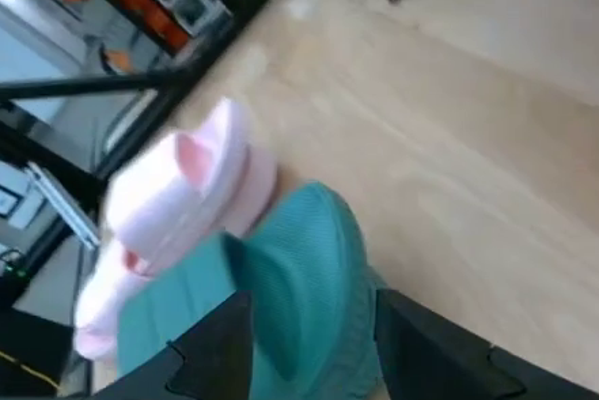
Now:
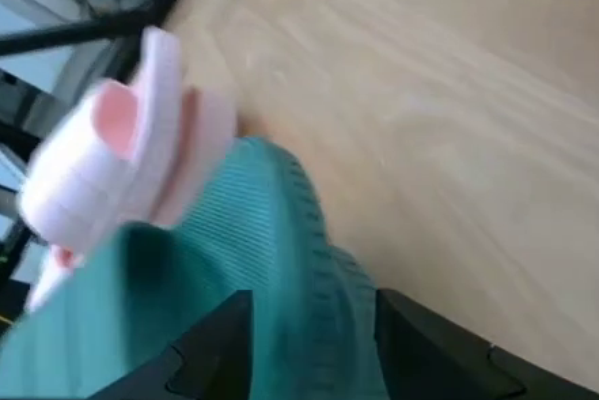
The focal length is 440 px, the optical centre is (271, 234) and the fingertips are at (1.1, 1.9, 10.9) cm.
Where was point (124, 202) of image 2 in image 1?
[191, 222]
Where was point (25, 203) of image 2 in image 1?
[111, 216]
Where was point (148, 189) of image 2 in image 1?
[210, 215]
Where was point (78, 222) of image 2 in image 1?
[153, 234]
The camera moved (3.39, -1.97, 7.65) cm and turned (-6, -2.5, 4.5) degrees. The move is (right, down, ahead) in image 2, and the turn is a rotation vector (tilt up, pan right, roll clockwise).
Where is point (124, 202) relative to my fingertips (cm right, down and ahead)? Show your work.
In image 1: (191, 222)
Lens distortion: small
Corrected for the turn = (191, 222) rotated by (6, 2.5, -4.5) degrees = (208, 181)
Disparity in x = 208 − 124 = 84 px
Pixels from centre = 208 − 271 = -63 px
Depth = (focal length × move right − pixels from centre × move ahead) / disparity = (440 × 3.39 − (-63) × 7.65) / 84 = (1491.6 − (-481.95)) / 84 = 1973.55 / 84 = 23.5 cm
Right of the camera = (x − centre x) × depth / focal length = (124 − 271) × 23.5 / 440 = -7.9 cm
Down from the camera = (y − centre y) × depth / focal length = (202 − 234) × 23.5 / 440 = -1.7 cm
From the fingertips = (right, down, depth) − fingertips = (-7.9, -1.7, 23.5) − (1.1, 1.9, 10.9) = (-9.0, -3.6, 12.6) cm
Between the fingers? no
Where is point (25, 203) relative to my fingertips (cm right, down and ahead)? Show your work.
In image 1: (111, 216)
Lens distortion: small
Corrected for the turn = (111, 216) rotated by (6, 2.5, -4.5) degrees = (128, 182)
Disparity in x = 128 − 25 = 103 px
Pixels from centre = 128 − 271 = -143 px
Depth = (focal length × move right − pixels from centre × move ahead) / disparity = (440 × 3.39 − (-143) × 7.65) / 103 = (1491.6 − (-1093.95)) / 103 = 2585.55 / 103 = 25.1 cm
Right of the camera = (x − centre x) × depth / focal length = (25 − 271) × 25.1 / 440 = -14.0 cm
Down from the camera = (y − centre y) × depth / focal length = (203 − 234) × 25.1 / 440 = -1.8 cm
From the fingertips = (right, down, depth) − fingertips = (-14.0, -1.8, 25.1) − (1.1, 1.9, 10.9) = (-15.1, -3.7, 14.2) cm
Between the fingers? no
